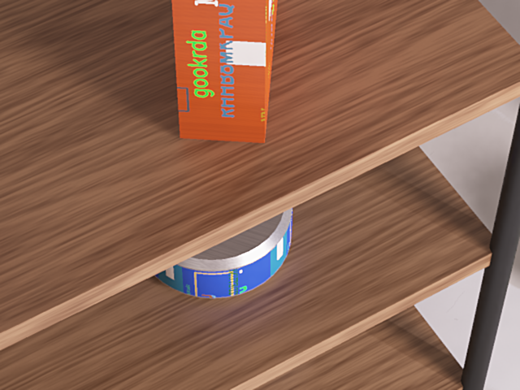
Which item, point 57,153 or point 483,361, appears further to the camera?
point 483,361

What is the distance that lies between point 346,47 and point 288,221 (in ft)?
0.400

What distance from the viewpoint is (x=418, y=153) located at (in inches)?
35.90

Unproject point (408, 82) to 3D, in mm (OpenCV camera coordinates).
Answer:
(70, -53, 748)

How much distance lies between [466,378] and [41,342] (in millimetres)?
285

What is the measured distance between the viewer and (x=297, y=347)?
83.5cm

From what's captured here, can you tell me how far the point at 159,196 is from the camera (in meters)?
0.709

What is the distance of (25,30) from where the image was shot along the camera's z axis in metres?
0.767

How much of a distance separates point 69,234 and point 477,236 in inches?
10.75

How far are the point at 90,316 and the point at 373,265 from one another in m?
0.156

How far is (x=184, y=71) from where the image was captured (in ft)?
2.261

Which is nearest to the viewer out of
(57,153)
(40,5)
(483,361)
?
(57,153)

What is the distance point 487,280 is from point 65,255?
0.966 ft

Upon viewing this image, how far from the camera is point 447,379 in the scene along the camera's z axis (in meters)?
0.994

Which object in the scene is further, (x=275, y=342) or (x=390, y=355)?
(x=390, y=355)

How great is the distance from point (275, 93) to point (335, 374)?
11.88 inches

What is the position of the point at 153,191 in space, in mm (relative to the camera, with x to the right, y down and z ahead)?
(-48, -2, 710)

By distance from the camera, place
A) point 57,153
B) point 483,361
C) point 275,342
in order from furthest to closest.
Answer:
point 483,361, point 275,342, point 57,153

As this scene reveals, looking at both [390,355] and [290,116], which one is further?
[390,355]

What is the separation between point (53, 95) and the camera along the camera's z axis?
0.743 m

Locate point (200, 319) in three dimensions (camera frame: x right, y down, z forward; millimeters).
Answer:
(-32, 67, 845)

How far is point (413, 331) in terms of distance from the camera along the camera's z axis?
101.5 cm

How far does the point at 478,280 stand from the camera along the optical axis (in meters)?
1.053
